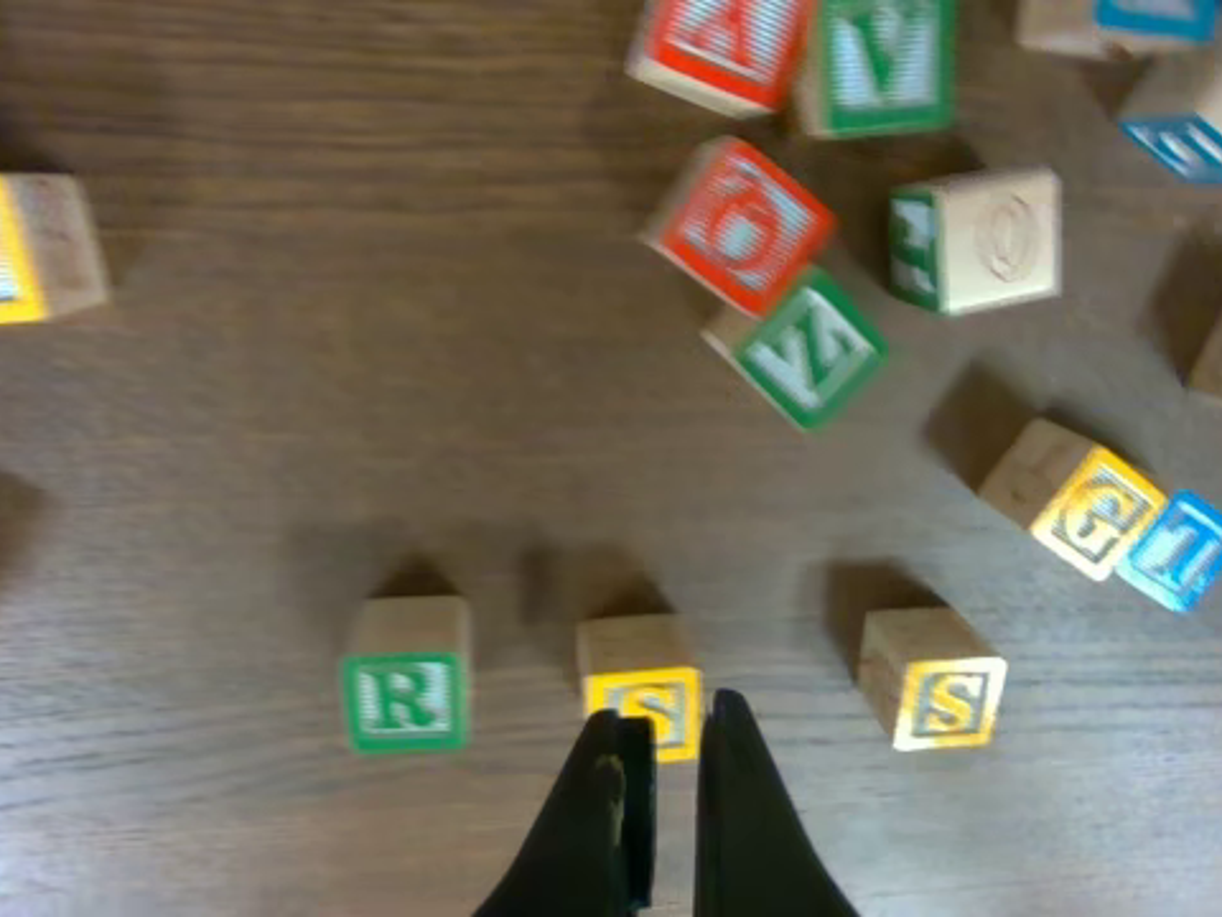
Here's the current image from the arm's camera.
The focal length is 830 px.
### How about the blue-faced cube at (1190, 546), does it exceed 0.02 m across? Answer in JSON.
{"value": true}

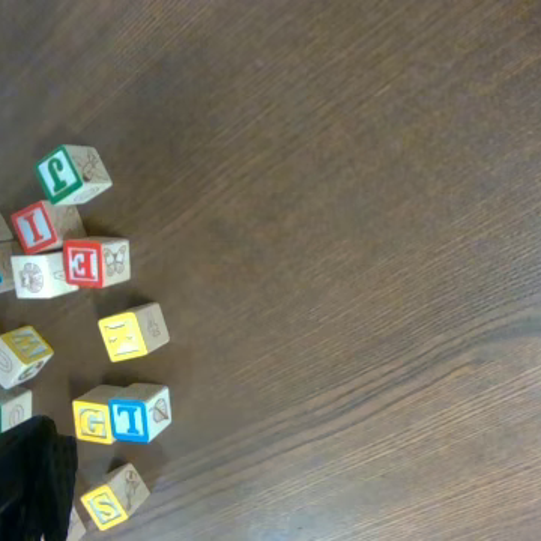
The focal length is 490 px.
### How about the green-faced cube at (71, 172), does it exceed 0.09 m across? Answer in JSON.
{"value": false}

